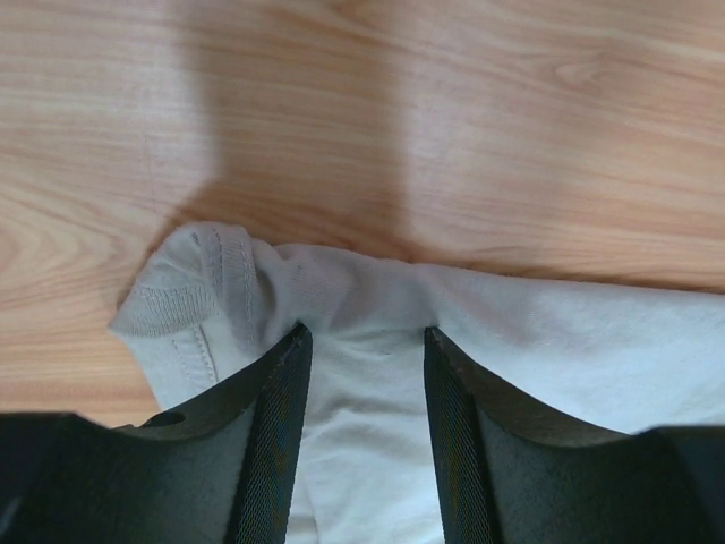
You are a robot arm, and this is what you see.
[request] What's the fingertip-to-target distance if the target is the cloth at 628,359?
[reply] 11.1 cm
